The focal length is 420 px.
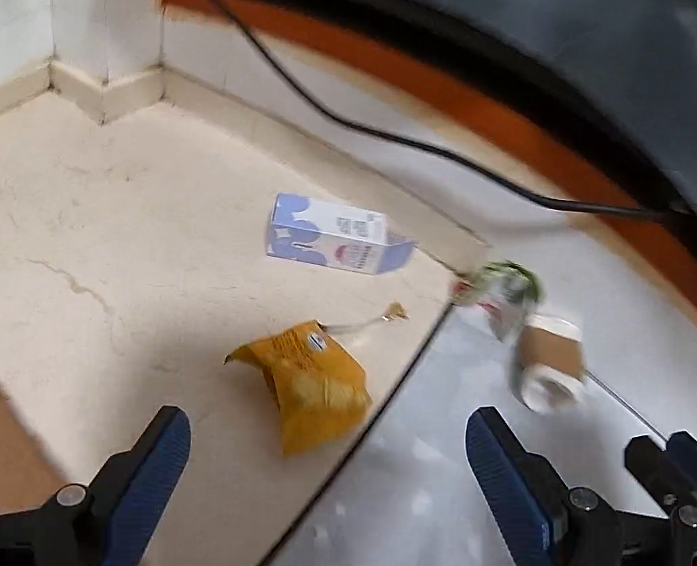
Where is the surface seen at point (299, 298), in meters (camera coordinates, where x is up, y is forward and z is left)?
(-0.011, 0.289, 0.034)

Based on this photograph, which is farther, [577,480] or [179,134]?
[179,134]

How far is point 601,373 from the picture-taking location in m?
0.311

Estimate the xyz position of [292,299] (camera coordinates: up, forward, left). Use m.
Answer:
(-0.011, 0.286, 0.039)

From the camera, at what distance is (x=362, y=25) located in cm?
28.3

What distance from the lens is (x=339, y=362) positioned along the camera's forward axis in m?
0.227

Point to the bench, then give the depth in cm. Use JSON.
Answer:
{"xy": [90, 252], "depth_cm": 26.4}

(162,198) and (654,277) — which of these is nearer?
(654,277)

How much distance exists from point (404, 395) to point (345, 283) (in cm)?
9.5

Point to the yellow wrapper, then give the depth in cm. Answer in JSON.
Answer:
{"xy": [309, 380], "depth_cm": 20.9}

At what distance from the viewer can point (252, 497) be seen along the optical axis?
0.639 ft

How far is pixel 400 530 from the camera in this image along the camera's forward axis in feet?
0.671

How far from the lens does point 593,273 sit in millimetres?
275

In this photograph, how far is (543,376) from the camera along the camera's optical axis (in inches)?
10.38

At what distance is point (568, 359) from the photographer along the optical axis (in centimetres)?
27.0

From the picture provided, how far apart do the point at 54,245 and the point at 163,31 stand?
0.895 feet

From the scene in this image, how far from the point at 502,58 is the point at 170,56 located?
0.350m

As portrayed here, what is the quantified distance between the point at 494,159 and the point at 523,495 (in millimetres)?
249
